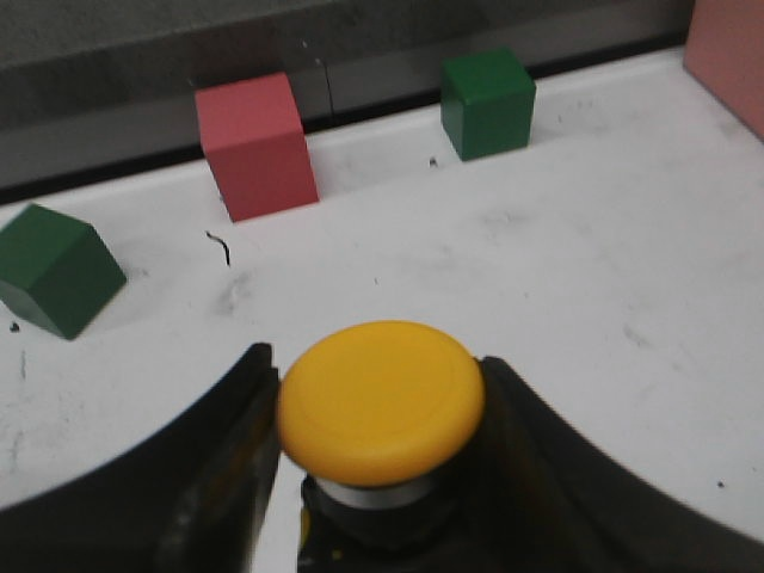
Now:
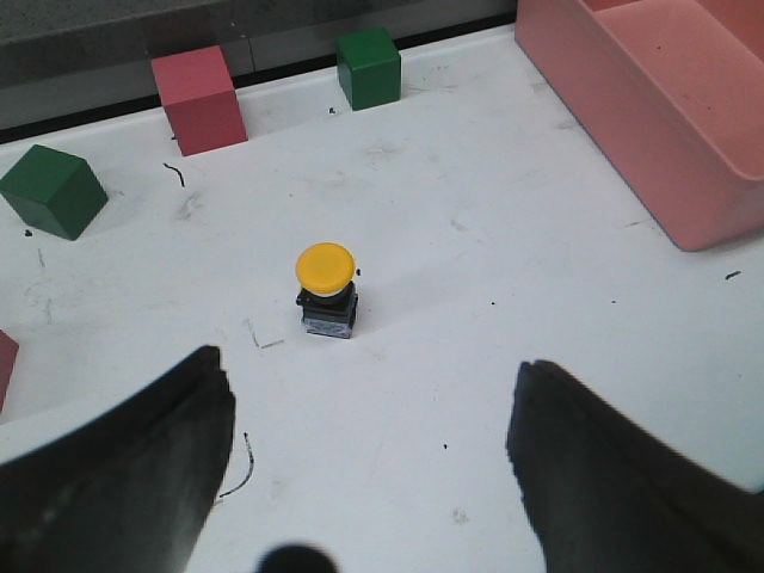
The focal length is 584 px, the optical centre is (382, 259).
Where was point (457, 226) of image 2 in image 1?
[636, 335]
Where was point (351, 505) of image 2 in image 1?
out of view
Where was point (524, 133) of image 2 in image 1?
[720, 193]
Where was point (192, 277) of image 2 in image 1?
hidden
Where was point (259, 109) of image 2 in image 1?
[336, 161]
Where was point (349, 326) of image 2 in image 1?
hidden
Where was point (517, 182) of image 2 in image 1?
[722, 266]
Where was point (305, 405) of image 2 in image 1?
out of view
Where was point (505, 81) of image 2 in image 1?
[678, 122]
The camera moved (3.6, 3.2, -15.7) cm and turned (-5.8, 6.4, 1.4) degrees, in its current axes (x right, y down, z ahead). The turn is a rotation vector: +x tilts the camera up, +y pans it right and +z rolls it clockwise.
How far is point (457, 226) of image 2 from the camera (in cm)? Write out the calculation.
Same point in image 1: (636, 335)
Lens distortion: small
Corrected for the turn = (636, 335) rotated by (5.8, -6.4, -1.4) degrees = (561, 268)
Parallax in x = 561 − 457 = 104 px
Pixels from centre = 561 − 382 = 179 px
Depth = (focal length × move right − pixels from centre × move ahead) ÷ parallax = (584 × 3.6 − 179 × (-15.7)) ÷ 104 = (2102.4 − (-2810.3)) ÷ 104 = 4912.7 ÷ 104 = 47.2 cm
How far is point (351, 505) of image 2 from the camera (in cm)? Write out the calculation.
Same point in image 1: out of view, so can't triangulate
Depth ≈ 35.7 cm
